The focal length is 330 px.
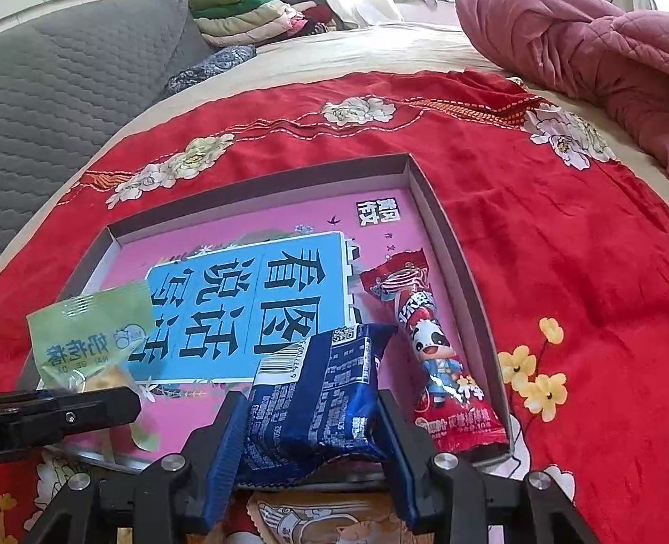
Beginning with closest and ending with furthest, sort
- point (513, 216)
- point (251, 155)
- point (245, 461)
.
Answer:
point (245, 461) < point (513, 216) < point (251, 155)

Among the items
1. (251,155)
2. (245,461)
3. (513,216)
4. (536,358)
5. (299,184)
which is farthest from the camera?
(251,155)

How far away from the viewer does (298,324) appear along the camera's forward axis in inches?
7.19

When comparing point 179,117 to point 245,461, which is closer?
point 245,461

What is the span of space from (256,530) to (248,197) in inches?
9.62

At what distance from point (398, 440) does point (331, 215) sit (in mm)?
193

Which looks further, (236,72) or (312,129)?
(236,72)

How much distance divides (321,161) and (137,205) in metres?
0.234

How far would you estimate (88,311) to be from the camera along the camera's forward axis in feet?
0.442

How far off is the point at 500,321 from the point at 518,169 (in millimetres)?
172

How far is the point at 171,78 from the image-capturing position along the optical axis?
995 mm

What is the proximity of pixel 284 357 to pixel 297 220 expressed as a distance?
0.144m

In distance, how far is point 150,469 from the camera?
2.42 inches

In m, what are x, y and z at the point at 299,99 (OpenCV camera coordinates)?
(-0.049, -0.275, 0.467)

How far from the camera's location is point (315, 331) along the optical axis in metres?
0.177

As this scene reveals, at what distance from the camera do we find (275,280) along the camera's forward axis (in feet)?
0.694

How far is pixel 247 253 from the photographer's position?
238 millimetres

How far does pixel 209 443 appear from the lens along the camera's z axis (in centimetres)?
7.8

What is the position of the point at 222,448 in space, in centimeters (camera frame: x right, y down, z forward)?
(-3.1, 4.8, 7.8)

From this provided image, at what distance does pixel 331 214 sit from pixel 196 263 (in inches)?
4.42

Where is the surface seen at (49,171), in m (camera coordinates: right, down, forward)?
(-0.702, -0.287, 0.565)

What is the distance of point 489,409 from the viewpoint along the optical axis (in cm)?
10.1
